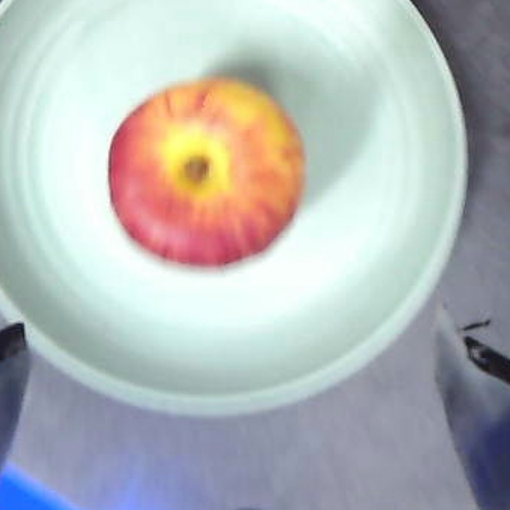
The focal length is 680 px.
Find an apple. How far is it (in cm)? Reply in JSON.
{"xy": [206, 157], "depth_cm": 22.1}
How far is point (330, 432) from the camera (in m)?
0.306
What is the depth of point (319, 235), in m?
0.289
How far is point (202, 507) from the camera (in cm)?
31.4
